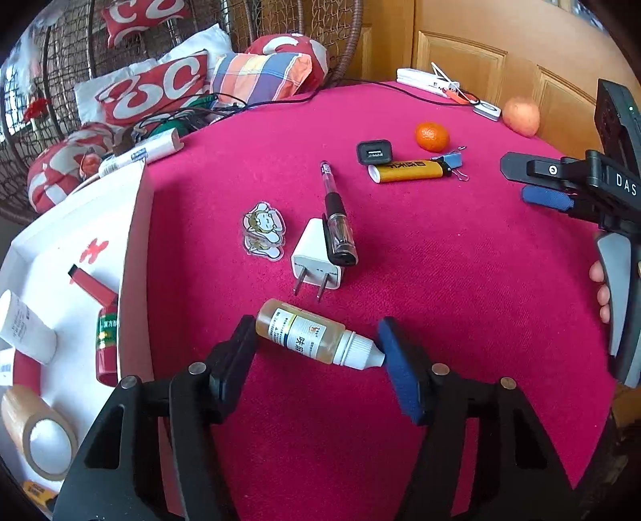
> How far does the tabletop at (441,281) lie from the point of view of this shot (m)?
0.137 metres.
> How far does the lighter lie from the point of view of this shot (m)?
0.191 metres.
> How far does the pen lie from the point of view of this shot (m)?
0.123 metres.
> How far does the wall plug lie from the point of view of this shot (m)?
0.121 metres.
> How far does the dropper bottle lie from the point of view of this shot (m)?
0.101 metres.
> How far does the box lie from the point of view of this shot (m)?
0.129 metres.
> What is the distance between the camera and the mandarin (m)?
0.220 metres.
